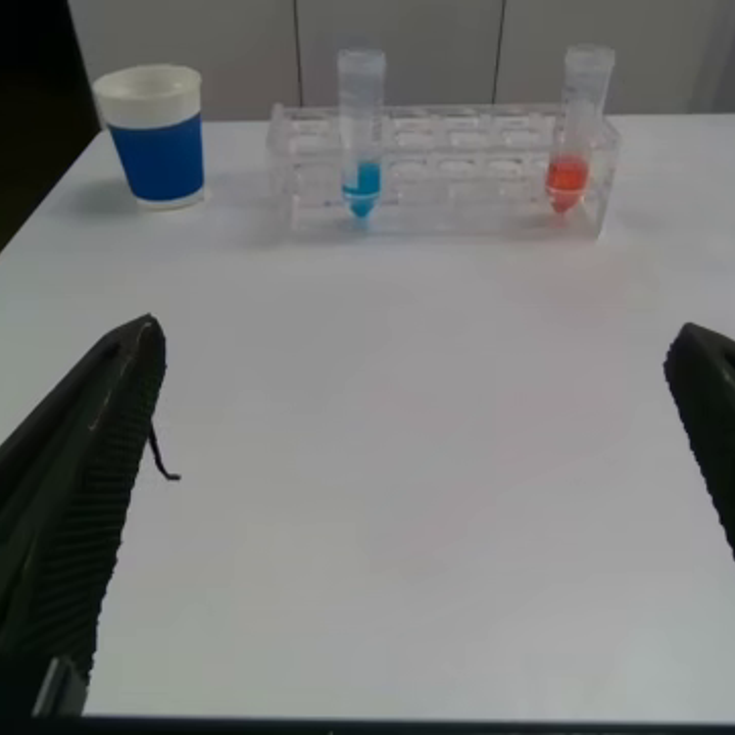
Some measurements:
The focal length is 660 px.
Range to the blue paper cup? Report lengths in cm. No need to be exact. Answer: Approx. 50 cm
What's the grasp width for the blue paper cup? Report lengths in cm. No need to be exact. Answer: Approx. 6 cm
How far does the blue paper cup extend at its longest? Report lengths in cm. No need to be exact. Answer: Approx. 11 cm
